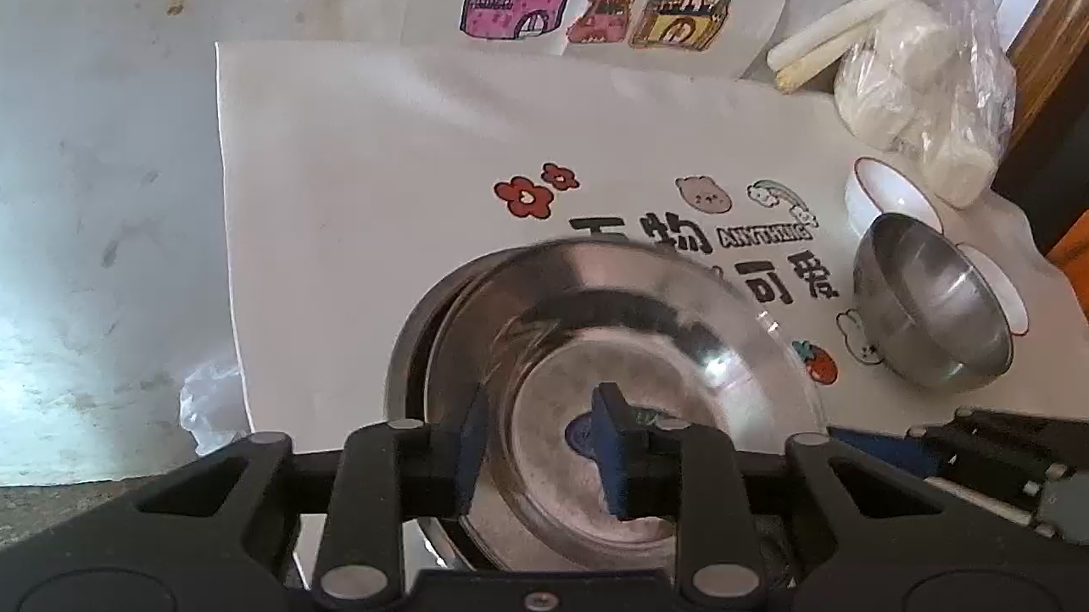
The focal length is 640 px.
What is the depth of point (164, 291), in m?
0.463
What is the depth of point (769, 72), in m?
0.538
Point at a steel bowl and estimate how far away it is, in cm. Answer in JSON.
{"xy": [918, 280], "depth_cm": 35.3}
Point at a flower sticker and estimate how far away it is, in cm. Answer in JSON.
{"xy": [527, 200], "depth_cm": 32.7}
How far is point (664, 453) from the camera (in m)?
0.101
